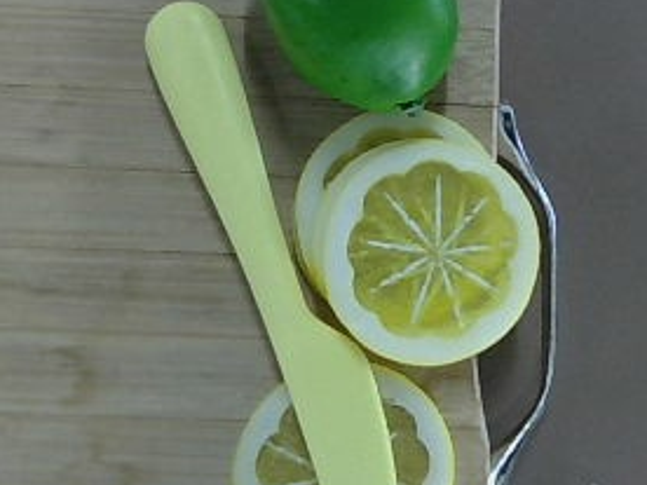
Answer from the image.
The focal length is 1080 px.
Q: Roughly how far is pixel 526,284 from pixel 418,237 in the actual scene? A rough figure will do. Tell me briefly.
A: About 3 cm, straight-line.
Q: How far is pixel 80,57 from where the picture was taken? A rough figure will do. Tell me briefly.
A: 31 cm from the camera.
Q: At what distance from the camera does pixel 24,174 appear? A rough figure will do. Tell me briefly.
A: Estimated at 31 cm.
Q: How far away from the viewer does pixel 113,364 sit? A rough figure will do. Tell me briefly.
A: I'd say 31 cm.
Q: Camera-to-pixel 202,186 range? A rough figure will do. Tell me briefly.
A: Looks like 31 cm.
